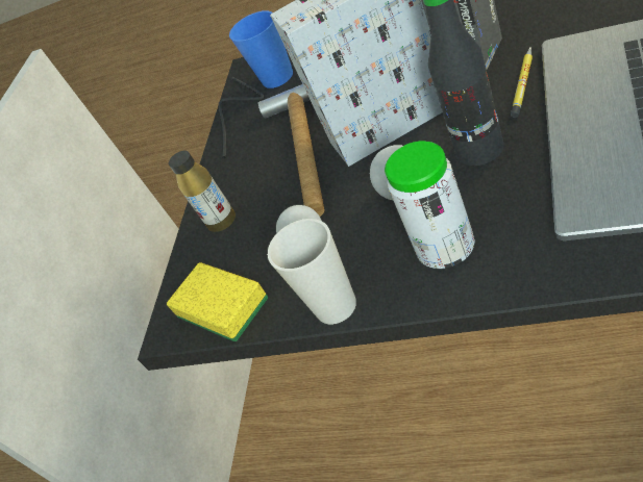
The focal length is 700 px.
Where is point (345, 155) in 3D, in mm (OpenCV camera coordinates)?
(32, -113, 920)

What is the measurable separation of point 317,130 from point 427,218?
0.363m

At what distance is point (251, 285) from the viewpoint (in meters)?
0.808

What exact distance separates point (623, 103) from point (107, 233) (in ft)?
3.205

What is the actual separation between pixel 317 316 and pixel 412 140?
0.967 ft

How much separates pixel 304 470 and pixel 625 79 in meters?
1.133

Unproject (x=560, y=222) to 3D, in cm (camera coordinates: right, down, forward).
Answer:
(25.1, -2.0, 72.9)

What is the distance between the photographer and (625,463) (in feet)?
4.457

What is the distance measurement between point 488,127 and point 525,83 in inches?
5.46

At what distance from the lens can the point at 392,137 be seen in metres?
0.930

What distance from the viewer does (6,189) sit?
1151 millimetres

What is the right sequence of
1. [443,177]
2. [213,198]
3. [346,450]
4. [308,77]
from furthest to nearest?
1. [346,450]
2. [213,198]
3. [308,77]
4. [443,177]

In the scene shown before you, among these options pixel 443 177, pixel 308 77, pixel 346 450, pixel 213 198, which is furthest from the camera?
pixel 346 450

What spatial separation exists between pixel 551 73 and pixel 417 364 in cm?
94.5

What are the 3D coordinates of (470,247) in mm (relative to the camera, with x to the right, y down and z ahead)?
(161, 7, 750)

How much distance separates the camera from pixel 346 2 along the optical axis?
2.598ft

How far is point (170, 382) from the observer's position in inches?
59.05

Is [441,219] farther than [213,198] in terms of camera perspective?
No

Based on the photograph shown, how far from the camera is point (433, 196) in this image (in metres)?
0.677

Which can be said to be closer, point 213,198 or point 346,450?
point 213,198

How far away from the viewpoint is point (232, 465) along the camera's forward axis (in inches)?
66.26

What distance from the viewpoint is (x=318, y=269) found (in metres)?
0.691

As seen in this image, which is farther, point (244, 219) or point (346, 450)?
point (346, 450)
